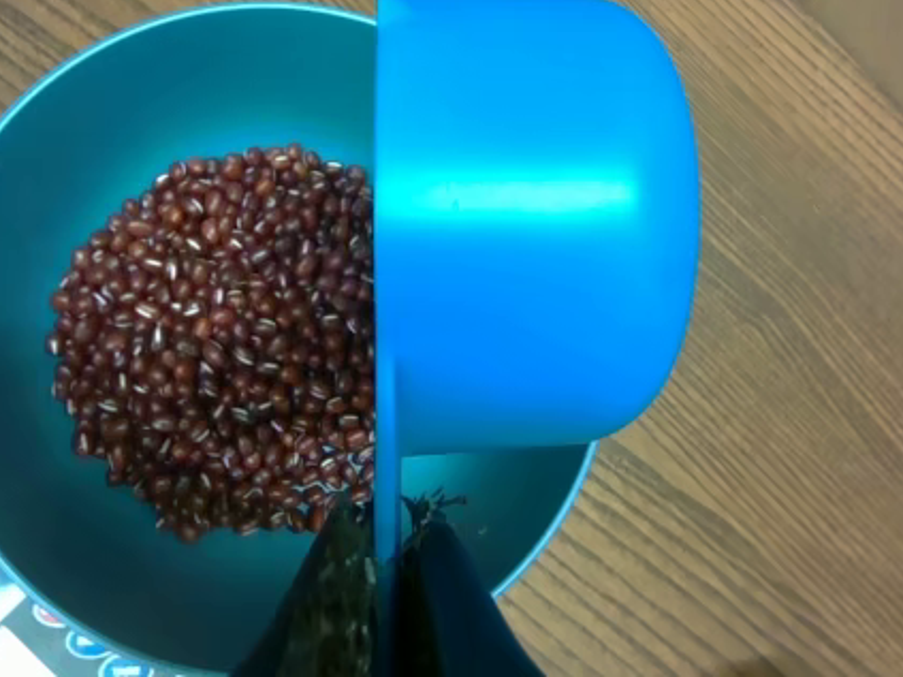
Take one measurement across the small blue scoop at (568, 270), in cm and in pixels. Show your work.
Real size: about 4.6 cm
Opposite edges: (376, 270), (694, 270)
Size in the image = 694 - 376 = 318 px
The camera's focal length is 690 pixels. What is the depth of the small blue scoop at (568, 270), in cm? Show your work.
Distance from the camera = focal length * real size / size in the image = 690 * 4.6 / 318 = 10.0 cm
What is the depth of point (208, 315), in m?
0.204
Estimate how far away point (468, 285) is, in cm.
9.4
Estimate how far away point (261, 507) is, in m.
0.210
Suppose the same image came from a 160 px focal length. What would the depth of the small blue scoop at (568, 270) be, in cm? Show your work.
Distance from the camera = focal length * real size / size in the image = 160 * 4.6 / 318 = 2.3 cm
